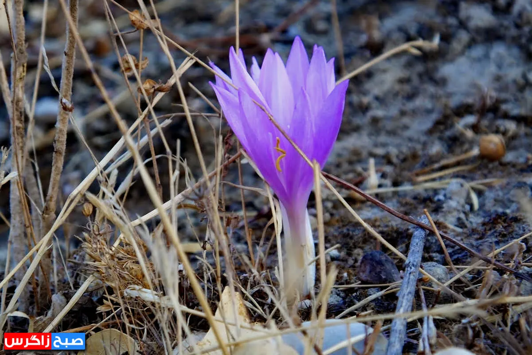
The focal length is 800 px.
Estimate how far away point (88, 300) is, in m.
0.359
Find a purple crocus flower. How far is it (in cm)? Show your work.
Location: (299, 120)
Edge pixels: (269, 49), (306, 294)
Size in pixels = √((306 - 269)² + (294 - 49)²) = 248 px
Physical size ≈ 9.9 cm
Distance from the camera = focal length · physical size / size in pixels = 800 · 9.9 / 248 = 31.9 cm
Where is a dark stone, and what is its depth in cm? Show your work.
Location: (377, 269)
Edge pixels: (359, 264), (400, 274)
Size in pixels = √((400 - 359)² + (274 - 264)²) = 42 px
Physical size ≈ 1.8 cm
Distance from the camera = focal length · physical size / size in pixels = 800 · 1.8 / 42 = 34.3 cm
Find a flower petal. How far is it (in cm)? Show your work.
Location: (305, 145)
Edge pixels: (299, 199), (303, 88)
Size in pixels = √((303 - 299)² + (199 - 88)²) = 111 px
Physical size ≈ 4.4 cm
Distance from the camera = focal length · physical size / size in pixels = 800 · 4.4 / 111 = 31.7 cm
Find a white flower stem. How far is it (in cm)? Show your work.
Location: (299, 252)
Edge pixels: (295, 211), (302, 296)
Size in pixels = √((302 - 295)² + (296 - 211)²) = 85 px
Physical size ≈ 3.5 cm
Distance from the camera = focal length · physical size / size in pixels = 800 · 3.5 / 85 = 32.9 cm
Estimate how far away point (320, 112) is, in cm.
31.3
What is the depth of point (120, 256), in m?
0.336
